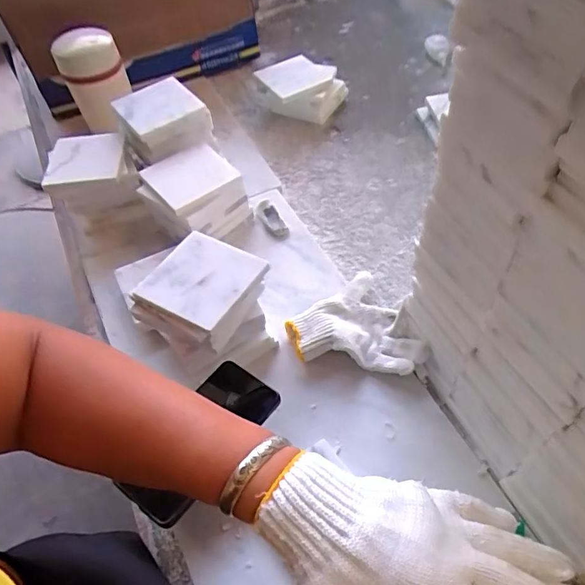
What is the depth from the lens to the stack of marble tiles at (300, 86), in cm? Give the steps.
Edge pixels: (255, 90), (348, 90)
True size across the line of sight ≈ 16.2 cm
Size in pixels = 348 − 255 = 93 px
Focal length ≈ 480 px
Depth = focal length × true size / size in pixels = 480 × 16.2 / 93 = 83.6 cm
